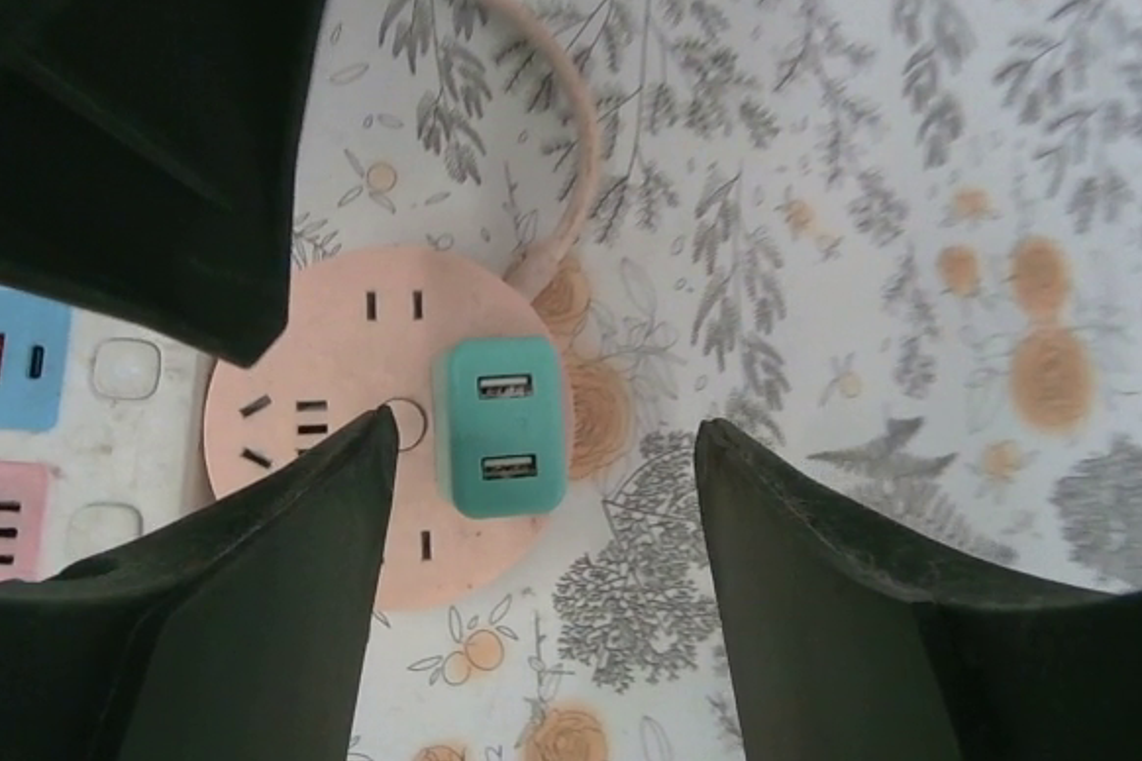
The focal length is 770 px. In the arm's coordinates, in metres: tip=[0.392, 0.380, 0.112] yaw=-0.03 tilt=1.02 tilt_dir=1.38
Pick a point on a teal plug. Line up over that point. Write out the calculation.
Teal plug: pixel (501, 426)
Where the gripper would land: (518, 433)
Error right in the image ≈ -0.004 m
Error up in the image ≈ 0.002 m
Image right, in the arm's axes = (cos(yaw), sin(yaw)) = (cos(-0.03), sin(-0.03)) = (1.000, -0.030)
Image up, in the arm's axes = (-sin(yaw), cos(yaw)) = (0.030, 1.000)
Move = error right * image right + error up * image up = -0.004 * (1.000, -0.030) + 0.002 * (0.030, 1.000) = (-0.004, 0.002) m
Goal = tip + move = (0.392, 0.380) + (-0.004, 0.002) = (0.388, 0.382) m
Length of the move = sqrt((-0.004)^2 + 0.002^2) = 0.004 m
Lined up already (within 0.02 m)? 0.004 < 0.02, so yes
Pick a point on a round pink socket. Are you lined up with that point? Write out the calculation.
Round pink socket: pixel (316, 377)
Where the gripper would land: (518, 433)
Error right in the image ≈ -0.046 m
Error up in the image ≈ 0.015 m
Image right, in the arm's axes = (cos(yaw), sin(yaw)) = (cos(-0.03), sin(-0.03)) = (1.000, -0.030)
Image up, in the arm's axes = (-sin(yaw), cos(yaw)) = (0.030, 1.000)
Move = error right * image right + error up * image up = -0.046 * (1.000, -0.030) + 0.015 * (0.030, 1.000) = (-0.046, 0.016) m
Goal = tip + move = (0.392, 0.380) + (-0.046, 0.016) = (0.346, 0.396) m
Length of the move = sqrt((-0.046)^2 + 0.016^2) = 0.049 m
Lined up (within 0.02 m)? 0.049 >= 0.02, so no
